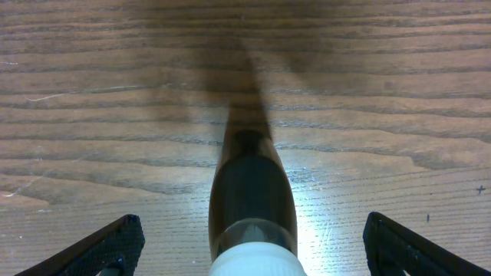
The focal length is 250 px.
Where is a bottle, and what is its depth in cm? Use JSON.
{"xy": [253, 215], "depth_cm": 7.7}
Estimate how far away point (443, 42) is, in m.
0.143
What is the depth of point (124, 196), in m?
0.165
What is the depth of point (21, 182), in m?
0.162
